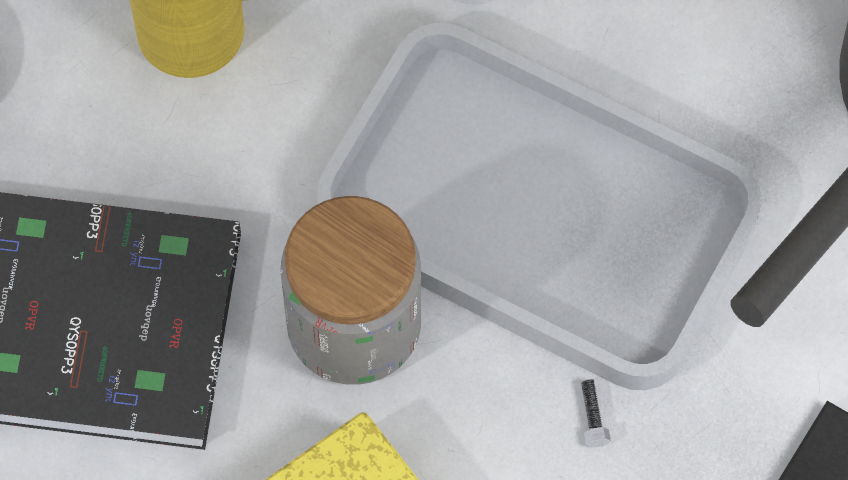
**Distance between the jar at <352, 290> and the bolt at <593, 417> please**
17 cm

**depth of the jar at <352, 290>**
165 cm

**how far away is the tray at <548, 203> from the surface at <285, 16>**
20 cm

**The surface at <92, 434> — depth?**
173 cm

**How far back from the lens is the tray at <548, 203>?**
178 cm

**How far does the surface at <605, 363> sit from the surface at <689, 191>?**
13 cm

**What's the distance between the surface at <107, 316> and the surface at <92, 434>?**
7 cm

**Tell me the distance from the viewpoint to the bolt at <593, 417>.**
172 cm

